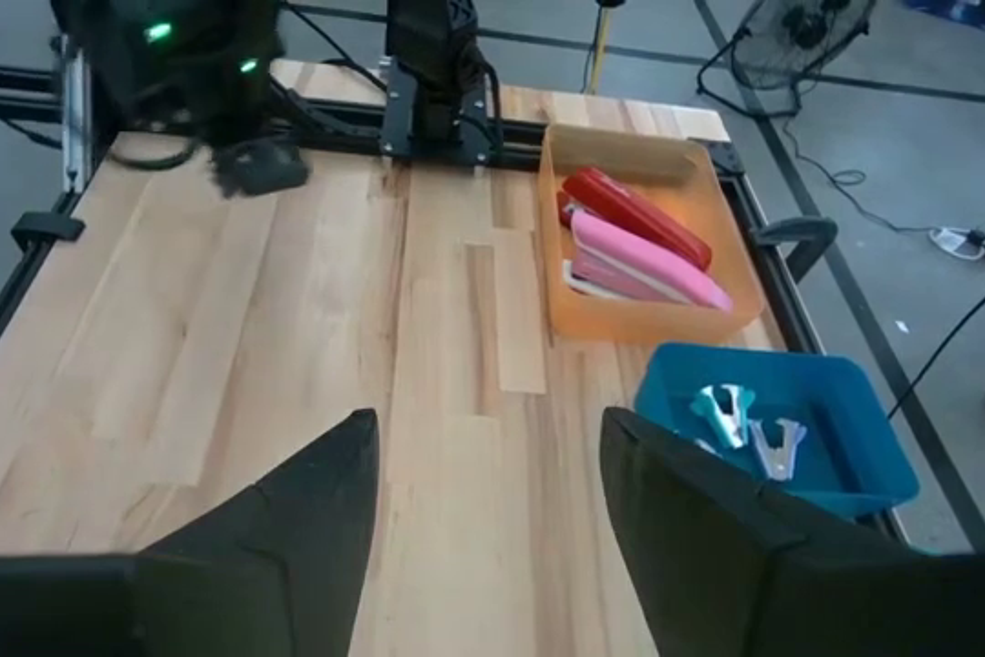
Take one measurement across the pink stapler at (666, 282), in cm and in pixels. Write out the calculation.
Physical size: about 15.4 cm
Endpoints: (575, 241), (726, 310)
Size in pixels = sqrt((726 - 575)^2 + (310 - 241)^2) = 166 px
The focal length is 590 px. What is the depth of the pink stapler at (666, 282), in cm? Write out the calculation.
Distance from the camera = focal length * physical size / size in pixels = 590 * 15.4 / 166 = 54.7 cm
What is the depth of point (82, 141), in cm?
61.2
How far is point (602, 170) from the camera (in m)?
0.689
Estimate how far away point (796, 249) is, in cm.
66.9
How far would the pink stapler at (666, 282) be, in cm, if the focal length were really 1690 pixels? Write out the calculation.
Distance from the camera = focal length * physical size / size in pixels = 1690 * 15.4 / 166 = 156.8 cm
